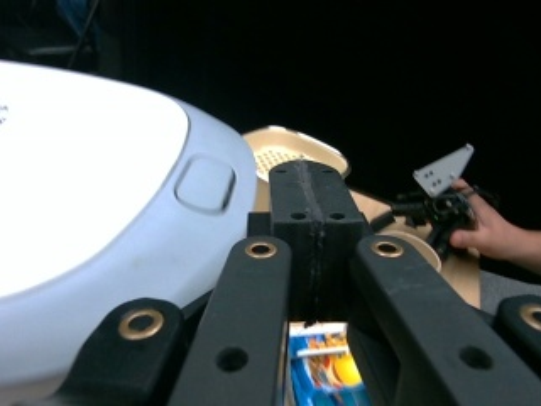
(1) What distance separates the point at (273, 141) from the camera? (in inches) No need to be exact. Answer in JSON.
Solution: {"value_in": 20}
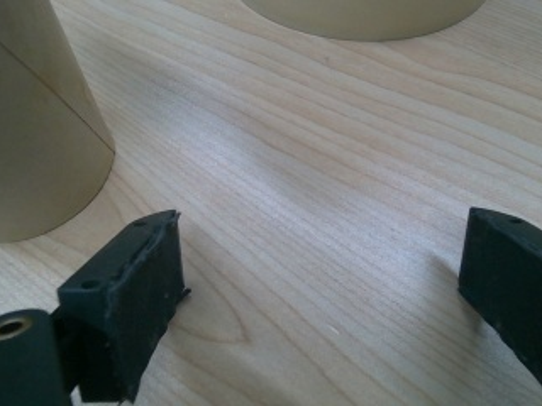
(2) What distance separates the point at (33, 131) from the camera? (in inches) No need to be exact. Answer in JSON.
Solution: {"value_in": 3}
